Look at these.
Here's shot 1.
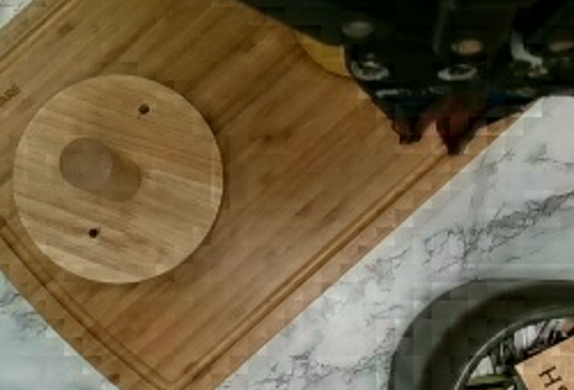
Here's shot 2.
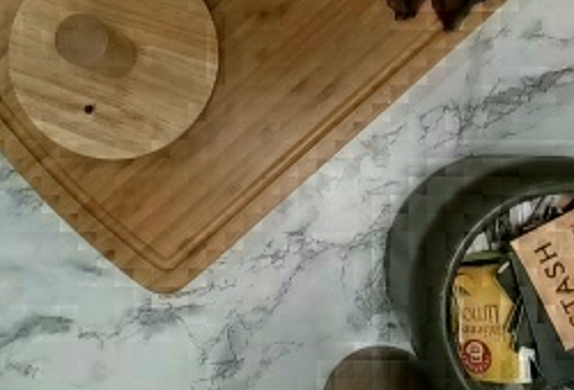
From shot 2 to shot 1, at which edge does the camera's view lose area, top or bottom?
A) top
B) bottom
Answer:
B) bottom
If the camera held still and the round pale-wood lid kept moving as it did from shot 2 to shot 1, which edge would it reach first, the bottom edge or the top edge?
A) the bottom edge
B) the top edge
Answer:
A) the bottom edge
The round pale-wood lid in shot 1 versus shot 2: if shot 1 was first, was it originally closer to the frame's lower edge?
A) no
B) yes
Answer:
B) yes
